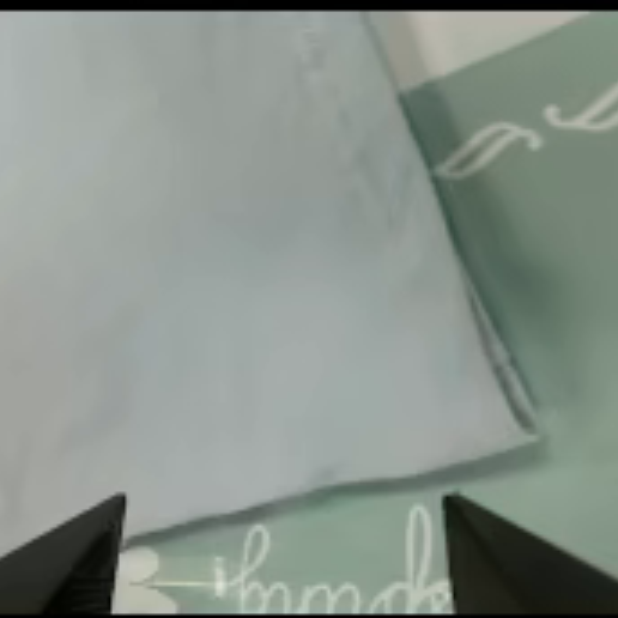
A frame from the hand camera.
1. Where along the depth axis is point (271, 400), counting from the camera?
Point (271, 400) lies at roughly 272 millimeters from the camera.
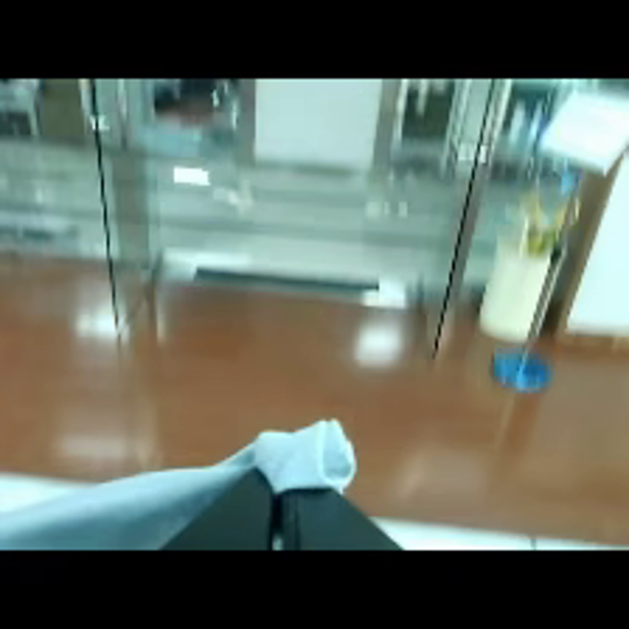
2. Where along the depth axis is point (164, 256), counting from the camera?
Point (164, 256) lies at roughly 1601 millimeters from the camera.
